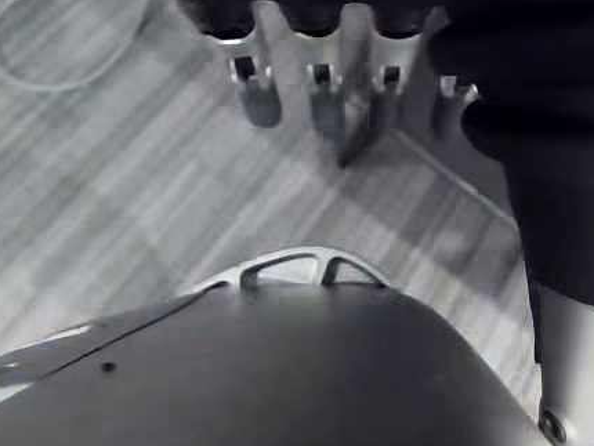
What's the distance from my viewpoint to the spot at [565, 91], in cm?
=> 6.3 cm.
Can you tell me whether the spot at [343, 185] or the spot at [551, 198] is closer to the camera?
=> The spot at [551, 198].
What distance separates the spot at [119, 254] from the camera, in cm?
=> 64.0 cm.
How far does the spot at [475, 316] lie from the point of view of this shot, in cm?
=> 65.6 cm.
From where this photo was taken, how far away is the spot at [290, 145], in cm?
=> 69.6 cm.
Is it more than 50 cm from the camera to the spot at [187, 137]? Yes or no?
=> Yes.
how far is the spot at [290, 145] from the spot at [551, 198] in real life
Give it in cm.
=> 63.5 cm.
